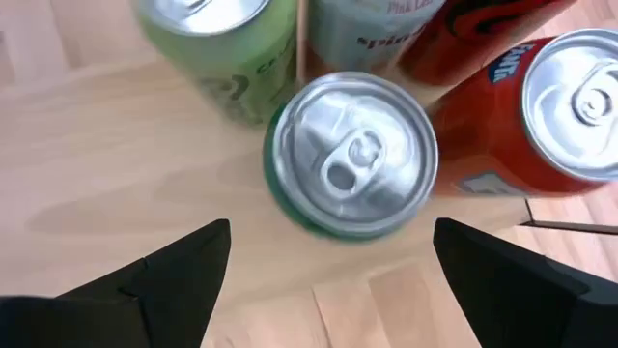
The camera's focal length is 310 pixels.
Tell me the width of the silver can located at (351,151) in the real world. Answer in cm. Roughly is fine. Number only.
5

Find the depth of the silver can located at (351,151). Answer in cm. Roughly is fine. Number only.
10

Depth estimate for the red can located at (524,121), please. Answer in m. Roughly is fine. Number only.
0.11

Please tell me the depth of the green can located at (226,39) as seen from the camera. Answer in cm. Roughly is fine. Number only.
12

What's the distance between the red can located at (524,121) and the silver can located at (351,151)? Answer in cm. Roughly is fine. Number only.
6

